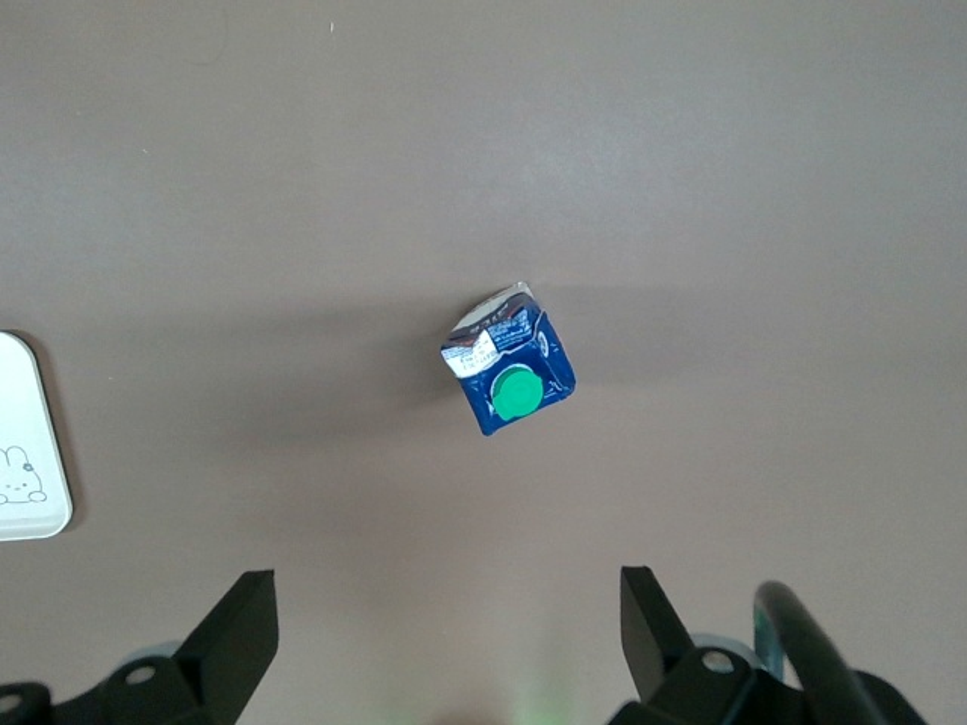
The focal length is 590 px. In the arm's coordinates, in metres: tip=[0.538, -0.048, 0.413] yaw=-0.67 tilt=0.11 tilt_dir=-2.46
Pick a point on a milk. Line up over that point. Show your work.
Milk: at (512, 379)
Where the gripper would land: (474, 386)
Offset right in the picture ≈ 0.025 m
Offset up in the picture ≈ 0.004 m
Picture right, in the arm's axes = (cos(yaw), sin(yaw)) = (cos(-0.67), sin(-0.67)) = (0.784, -0.621)
Picture up, in the arm's axes = (-sin(yaw), cos(yaw)) = (0.621, 0.784)
Move = offset right × picture right + offset up × picture up = 0.025 × (0.784, -0.621) + 0.004 × (0.621, 0.784) = (0.022, -0.012) m
Goal = tip + move = (0.538, -0.048) + (0.022, -0.012) = (0.560, -0.060) m
Length of the move = √(0.022² + (-0.012)²) = 0.025 m
Lined up already (within 0.02 m)? 0.025 ≥ 0.02, so no
